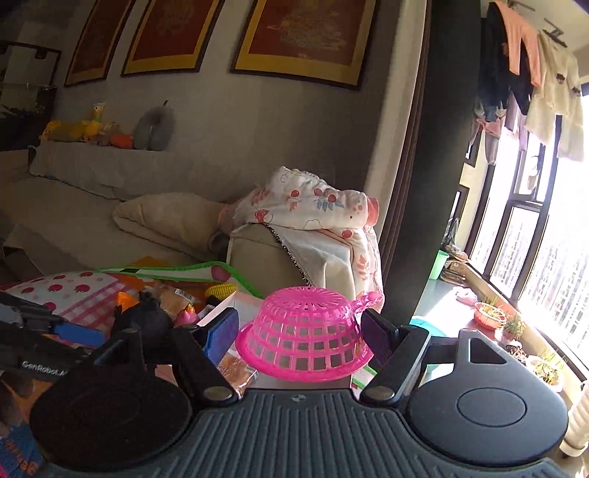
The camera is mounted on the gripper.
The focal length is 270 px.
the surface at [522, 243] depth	2.11 m
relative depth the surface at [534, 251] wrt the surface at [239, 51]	0.64 m
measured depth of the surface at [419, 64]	0.71 m
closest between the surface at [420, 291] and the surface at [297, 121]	The surface at [420, 291]
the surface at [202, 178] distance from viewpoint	1.17 m
